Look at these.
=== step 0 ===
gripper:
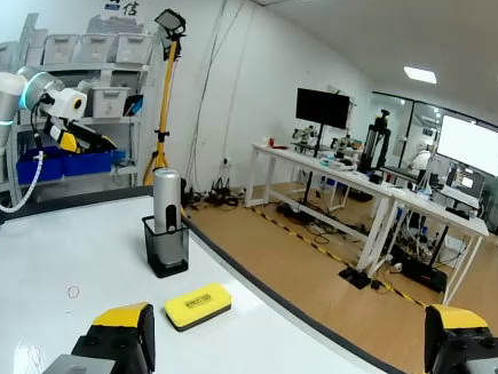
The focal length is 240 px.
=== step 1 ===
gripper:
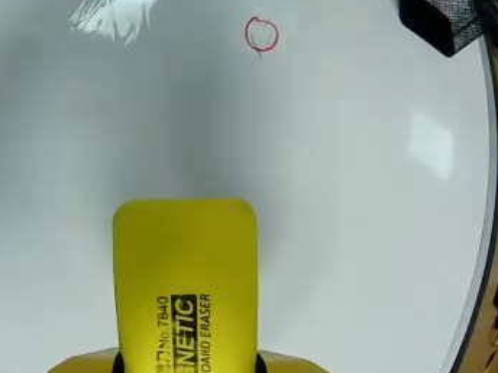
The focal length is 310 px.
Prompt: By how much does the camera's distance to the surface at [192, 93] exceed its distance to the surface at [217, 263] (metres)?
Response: Roughly 0.11 m.

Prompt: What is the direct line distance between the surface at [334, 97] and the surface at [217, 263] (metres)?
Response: Somewhere around 0.17 m.

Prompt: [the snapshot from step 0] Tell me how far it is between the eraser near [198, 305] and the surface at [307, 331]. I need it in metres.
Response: About 0.18 m, straight-line.

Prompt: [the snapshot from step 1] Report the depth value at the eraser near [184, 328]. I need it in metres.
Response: Roughly 0.09 m from the viewpoint.

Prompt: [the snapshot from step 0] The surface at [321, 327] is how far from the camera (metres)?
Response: Around 0.35 m.

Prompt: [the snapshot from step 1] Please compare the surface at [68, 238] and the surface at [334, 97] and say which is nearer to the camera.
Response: the surface at [68, 238]

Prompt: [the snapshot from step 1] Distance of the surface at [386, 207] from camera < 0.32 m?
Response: Yes

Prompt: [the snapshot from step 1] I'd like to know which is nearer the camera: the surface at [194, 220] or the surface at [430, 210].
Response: Going with the surface at [194, 220].

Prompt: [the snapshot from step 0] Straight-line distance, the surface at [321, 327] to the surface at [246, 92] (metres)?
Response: 3.06 m

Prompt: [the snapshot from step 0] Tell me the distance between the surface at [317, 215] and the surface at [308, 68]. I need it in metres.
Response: ~2.55 m

